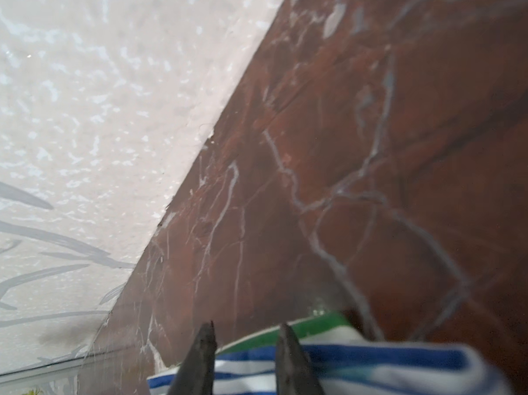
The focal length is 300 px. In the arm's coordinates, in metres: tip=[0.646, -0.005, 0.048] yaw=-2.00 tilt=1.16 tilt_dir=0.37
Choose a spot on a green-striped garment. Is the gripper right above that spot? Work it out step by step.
Green-striped garment: pixel (313, 324)
Spot straight below the gripper: (309, 324)
Gap right in the image ≈ 0.007 m
Gap up in the image ≈ 0.002 m
Image right, in the arm's axes = (cos(yaw), sin(yaw)) = (cos(-2.00), sin(-2.00)) = (-0.416, -0.909)
Image up, in the arm's axes = (-sin(yaw), cos(yaw)) = (0.909, -0.416)
Move = gap right × image right + gap up × image up = 0.007 × (-0.416, -0.909) + 0.002 × (0.909, -0.416) = (-0.001, -0.007) m
Goal = tip + move = (0.646, -0.005) + (-0.001, -0.007) = (0.645, -0.012) m
Length of the move = √((-0.001)² + (-0.007)²) = 0.007 m
Lined up (within 0.02 m)? 0.007 < 0.02, so yes
